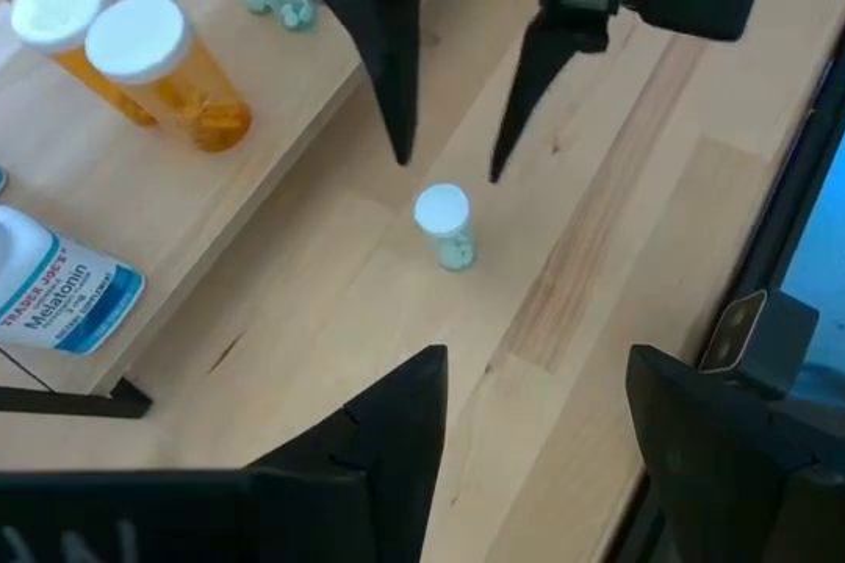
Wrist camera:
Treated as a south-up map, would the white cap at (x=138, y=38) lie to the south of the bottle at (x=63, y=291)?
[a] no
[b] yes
[b]

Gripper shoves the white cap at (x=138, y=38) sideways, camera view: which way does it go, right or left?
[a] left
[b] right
[a]

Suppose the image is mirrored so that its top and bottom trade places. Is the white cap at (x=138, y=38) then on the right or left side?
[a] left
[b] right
[a]

